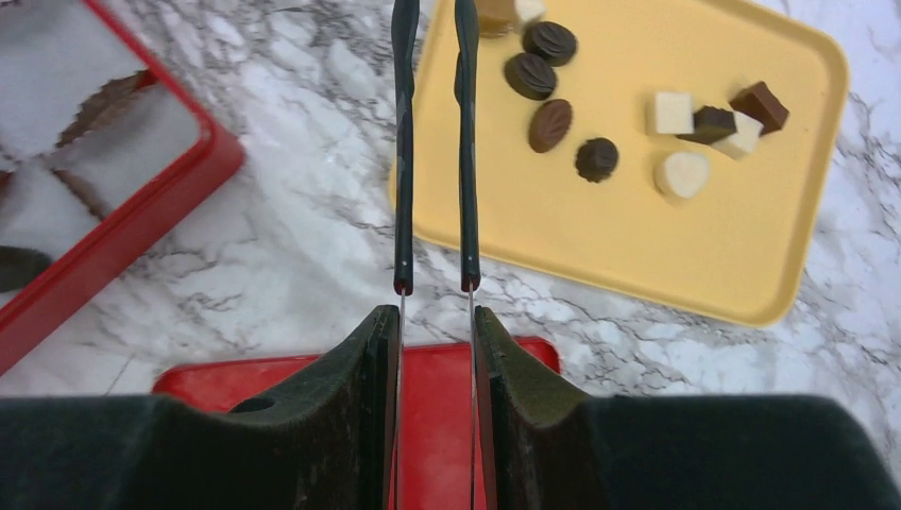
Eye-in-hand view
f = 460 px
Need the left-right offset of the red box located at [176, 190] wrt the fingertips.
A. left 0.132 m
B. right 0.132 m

A. left 0.132 m

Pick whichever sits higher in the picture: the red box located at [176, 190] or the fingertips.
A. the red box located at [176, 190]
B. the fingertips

A. the red box located at [176, 190]

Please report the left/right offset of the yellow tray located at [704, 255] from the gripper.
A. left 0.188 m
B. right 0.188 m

B. right 0.188 m

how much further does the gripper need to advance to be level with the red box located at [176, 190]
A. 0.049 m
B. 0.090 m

B. 0.090 m

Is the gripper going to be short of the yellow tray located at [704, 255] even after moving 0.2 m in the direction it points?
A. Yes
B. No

B. No

